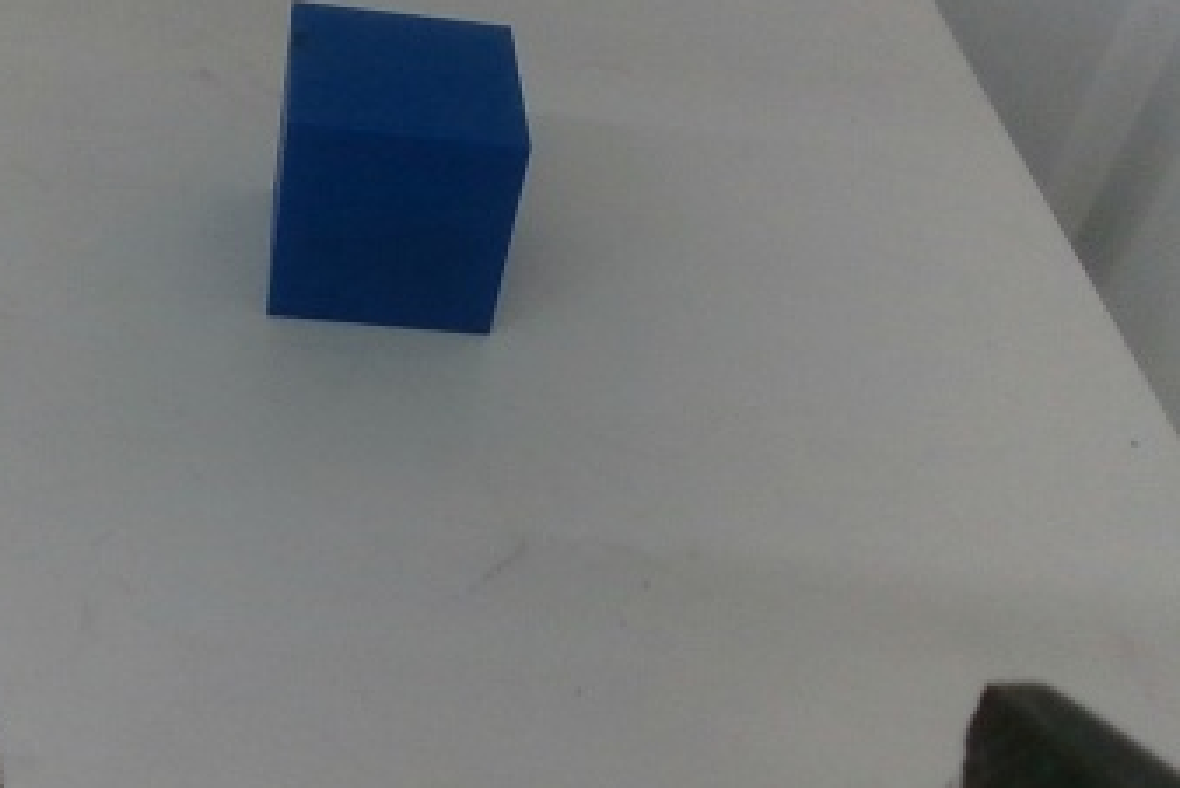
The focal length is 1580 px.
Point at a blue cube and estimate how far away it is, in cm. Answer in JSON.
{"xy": [400, 176], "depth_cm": 33.0}
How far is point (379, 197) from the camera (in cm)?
33.4
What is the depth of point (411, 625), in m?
0.29
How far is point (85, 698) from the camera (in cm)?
26.3
